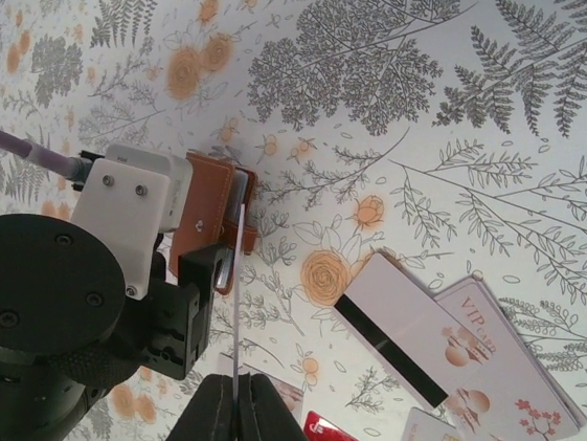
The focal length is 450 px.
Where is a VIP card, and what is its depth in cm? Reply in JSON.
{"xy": [499, 370], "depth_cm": 24.0}
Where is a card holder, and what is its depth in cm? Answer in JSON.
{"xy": [217, 196], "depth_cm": 32.0}
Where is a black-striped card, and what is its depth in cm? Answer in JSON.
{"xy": [400, 333], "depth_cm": 27.6}
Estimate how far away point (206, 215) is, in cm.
32.6
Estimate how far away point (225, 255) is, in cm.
31.6
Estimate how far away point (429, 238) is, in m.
0.265
